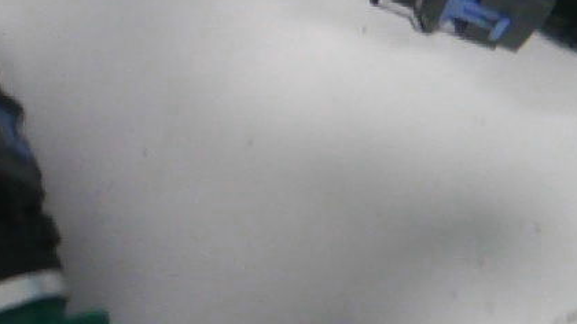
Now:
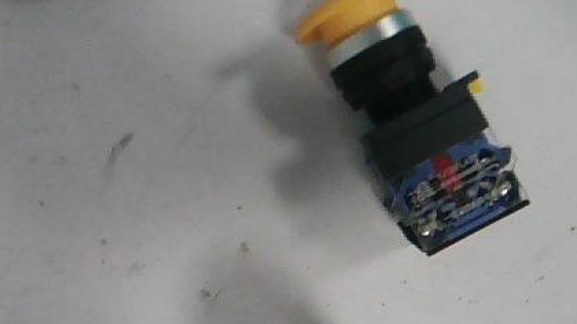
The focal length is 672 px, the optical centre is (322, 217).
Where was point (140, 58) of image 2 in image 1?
out of view
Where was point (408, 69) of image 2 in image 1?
out of view
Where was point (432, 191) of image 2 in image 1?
out of view
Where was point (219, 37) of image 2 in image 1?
out of view
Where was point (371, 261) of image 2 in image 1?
out of view
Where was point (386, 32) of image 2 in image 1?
out of view
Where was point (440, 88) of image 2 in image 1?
out of view
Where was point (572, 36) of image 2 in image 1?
out of view
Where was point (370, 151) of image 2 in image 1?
out of view
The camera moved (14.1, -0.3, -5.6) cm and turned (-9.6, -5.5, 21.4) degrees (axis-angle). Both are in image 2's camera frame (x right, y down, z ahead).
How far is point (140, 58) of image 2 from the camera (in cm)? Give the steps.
Same point in image 1: out of view, so can't triangulate
Depth ≈ 22.2 cm
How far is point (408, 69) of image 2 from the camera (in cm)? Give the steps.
Same point in image 1: out of view, so can't triangulate
Depth ≈ 19.1 cm
